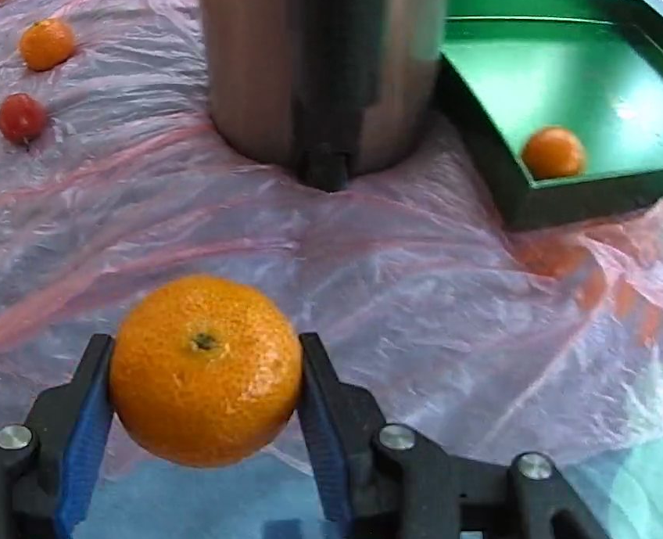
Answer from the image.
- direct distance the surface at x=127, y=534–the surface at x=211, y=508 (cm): 3
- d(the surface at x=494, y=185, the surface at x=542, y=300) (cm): 7
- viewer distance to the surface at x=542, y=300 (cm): 20
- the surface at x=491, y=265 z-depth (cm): 22
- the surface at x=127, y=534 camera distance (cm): 15
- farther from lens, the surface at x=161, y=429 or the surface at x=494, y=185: surface at x=494, y=185
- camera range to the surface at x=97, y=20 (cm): 33
